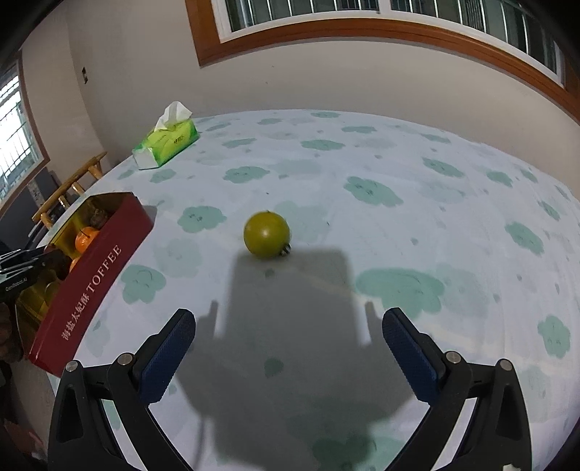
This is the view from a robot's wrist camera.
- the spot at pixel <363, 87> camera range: 52.7 centimetres
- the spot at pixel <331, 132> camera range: 35.2 centimetres
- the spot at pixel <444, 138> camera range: 31.9 centimetres
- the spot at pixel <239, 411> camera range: 10.3 centimetres
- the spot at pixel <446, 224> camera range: 17.8 centimetres
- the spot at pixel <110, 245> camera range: 17.9 centimetres
